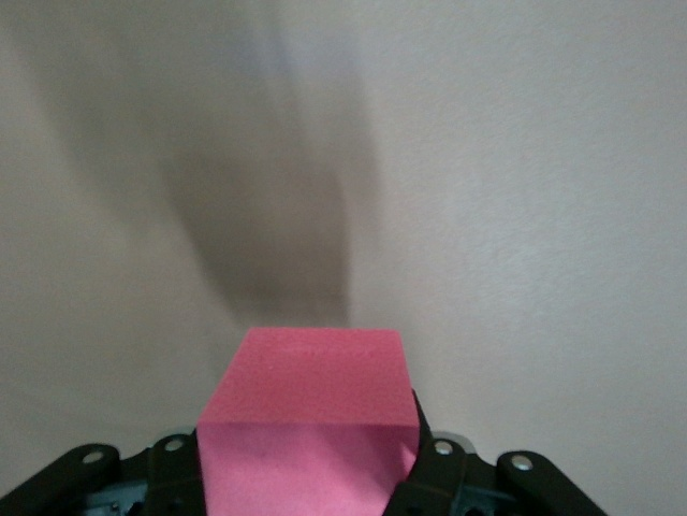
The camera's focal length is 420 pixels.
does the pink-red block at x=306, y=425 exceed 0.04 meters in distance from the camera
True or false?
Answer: true
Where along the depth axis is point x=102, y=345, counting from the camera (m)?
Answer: Looks like 0.249 meters.
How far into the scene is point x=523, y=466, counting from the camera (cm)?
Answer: Its depth is about 10.3 centimeters.
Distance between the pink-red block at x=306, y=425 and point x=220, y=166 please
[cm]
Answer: It's about 14.0 centimeters.
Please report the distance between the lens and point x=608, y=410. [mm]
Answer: Roughly 240 millimeters from the viewpoint.
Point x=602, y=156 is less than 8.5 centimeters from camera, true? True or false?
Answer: false
